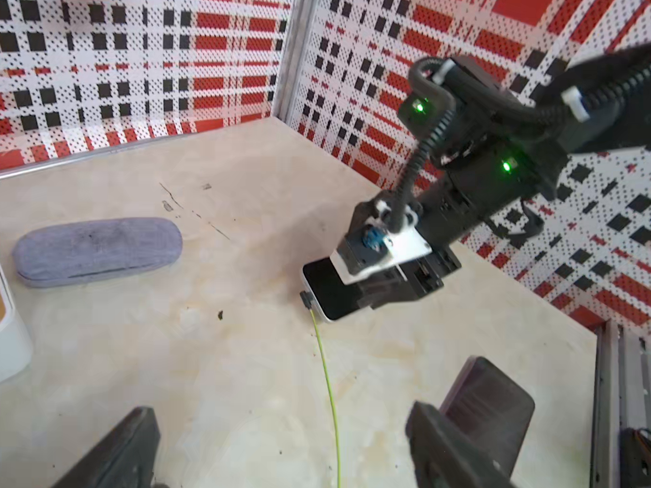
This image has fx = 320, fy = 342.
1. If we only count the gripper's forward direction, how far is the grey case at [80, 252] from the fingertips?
226 mm in the pointing direction.
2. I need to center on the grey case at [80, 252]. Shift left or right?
Left.
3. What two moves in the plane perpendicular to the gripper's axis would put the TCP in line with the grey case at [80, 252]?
Shift 204 mm to the left and 71 mm down.
